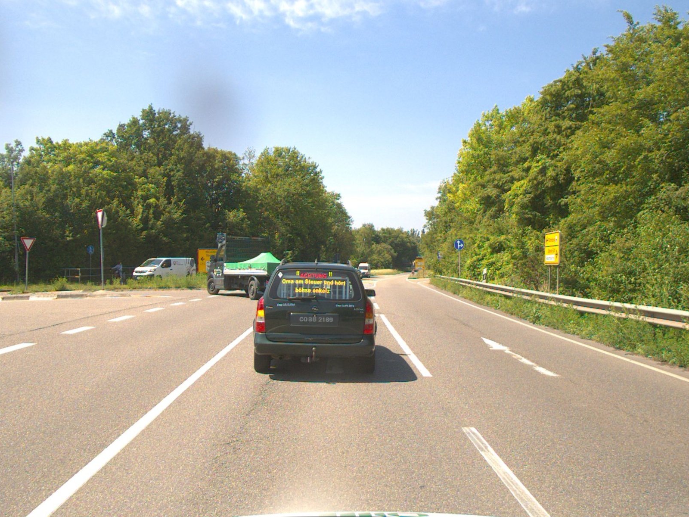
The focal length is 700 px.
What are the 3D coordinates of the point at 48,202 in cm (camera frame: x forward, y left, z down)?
(4975, 2128, -385)

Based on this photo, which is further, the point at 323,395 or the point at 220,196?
the point at 220,196

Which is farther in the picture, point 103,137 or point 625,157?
point 103,137

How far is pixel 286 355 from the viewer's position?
28.7ft

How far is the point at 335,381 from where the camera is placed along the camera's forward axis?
8789 millimetres

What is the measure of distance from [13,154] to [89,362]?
50.6 metres

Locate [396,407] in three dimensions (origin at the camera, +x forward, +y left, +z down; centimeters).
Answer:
(732, -55, 149)

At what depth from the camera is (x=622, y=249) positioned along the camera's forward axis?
18.0 m

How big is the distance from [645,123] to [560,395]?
45.6 ft

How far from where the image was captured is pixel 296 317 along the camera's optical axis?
8.69 m

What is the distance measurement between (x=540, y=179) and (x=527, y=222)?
8.72ft

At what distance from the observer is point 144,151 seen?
6450 cm

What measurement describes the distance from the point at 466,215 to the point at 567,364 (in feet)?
139

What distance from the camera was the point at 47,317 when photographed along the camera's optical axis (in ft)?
56.2

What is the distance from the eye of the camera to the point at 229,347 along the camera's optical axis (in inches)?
463

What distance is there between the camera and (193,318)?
56.6 ft

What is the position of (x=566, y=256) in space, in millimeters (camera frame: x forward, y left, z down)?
(25701, -8188, -53)

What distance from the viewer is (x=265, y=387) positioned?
8316 mm

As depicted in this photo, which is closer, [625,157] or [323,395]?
[323,395]

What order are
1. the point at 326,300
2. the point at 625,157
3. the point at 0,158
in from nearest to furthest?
the point at 326,300
the point at 625,157
the point at 0,158

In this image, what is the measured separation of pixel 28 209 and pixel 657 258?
42.5 m

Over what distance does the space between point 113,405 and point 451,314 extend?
48.4ft

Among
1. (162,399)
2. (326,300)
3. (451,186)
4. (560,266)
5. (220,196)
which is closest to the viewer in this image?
(162,399)
